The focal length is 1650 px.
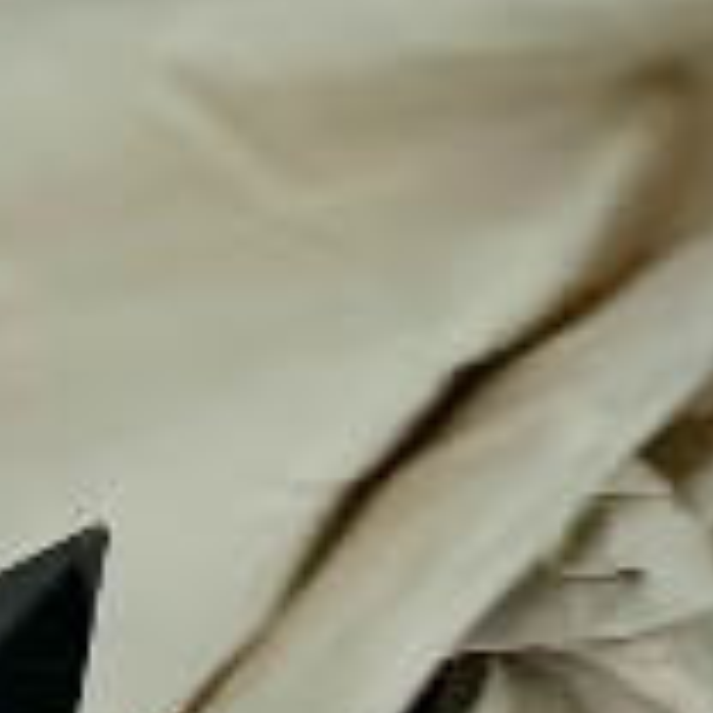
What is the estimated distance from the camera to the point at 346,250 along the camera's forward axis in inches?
14.31

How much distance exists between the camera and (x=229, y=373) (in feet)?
1.179

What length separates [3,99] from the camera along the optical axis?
0.352 meters

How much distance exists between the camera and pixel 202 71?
0.346 meters

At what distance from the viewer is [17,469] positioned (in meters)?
0.359
